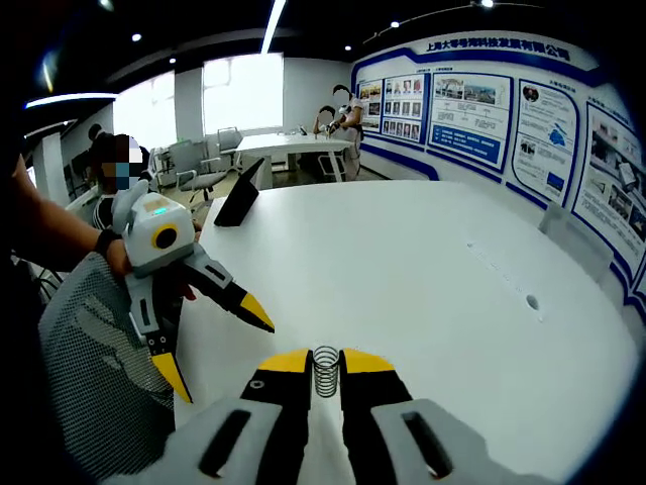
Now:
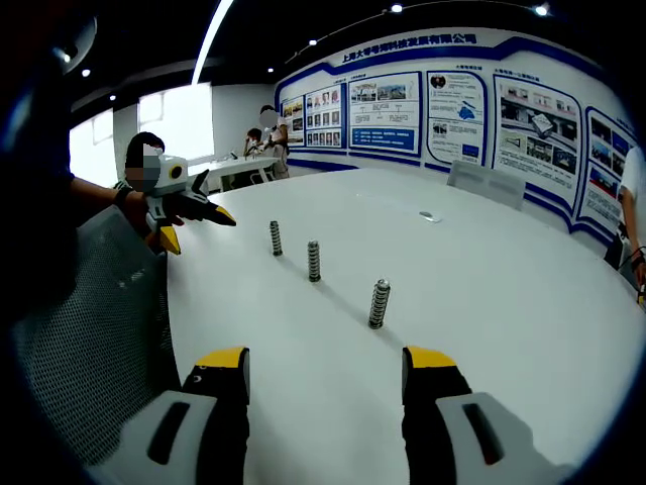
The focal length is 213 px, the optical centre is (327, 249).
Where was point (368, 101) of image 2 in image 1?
[454, 98]
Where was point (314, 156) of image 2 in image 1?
[389, 145]
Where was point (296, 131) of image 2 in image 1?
[372, 116]
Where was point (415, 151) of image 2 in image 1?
[498, 165]
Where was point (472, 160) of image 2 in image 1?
[556, 193]
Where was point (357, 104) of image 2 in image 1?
[441, 99]
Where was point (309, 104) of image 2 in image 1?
[388, 89]
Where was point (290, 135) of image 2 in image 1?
[365, 119]
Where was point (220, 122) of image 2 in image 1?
[291, 95]
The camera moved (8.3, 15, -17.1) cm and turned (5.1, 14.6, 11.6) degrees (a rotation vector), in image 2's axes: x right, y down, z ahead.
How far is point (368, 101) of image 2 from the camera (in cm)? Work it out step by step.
In image 1: (454, 98)
Lens distortion: too large to triangulate
Depth by eye ≈ 228.9 cm
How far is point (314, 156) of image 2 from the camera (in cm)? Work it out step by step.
In image 1: (389, 145)
Lens distortion: too large to triangulate
Depth by eye ≈ 356.0 cm
